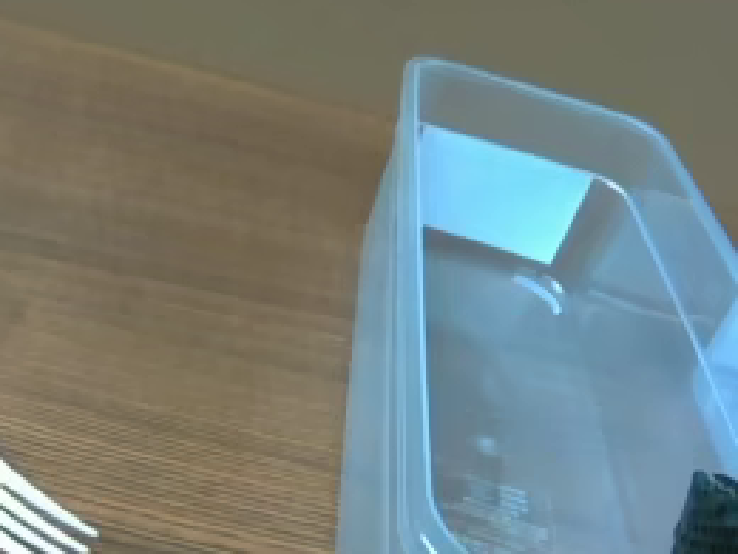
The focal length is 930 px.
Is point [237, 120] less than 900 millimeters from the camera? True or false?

True

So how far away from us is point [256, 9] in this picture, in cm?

58.7 centimeters

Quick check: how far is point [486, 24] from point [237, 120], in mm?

175 millimeters

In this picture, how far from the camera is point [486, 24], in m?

0.600 meters

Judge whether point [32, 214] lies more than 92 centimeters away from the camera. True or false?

False

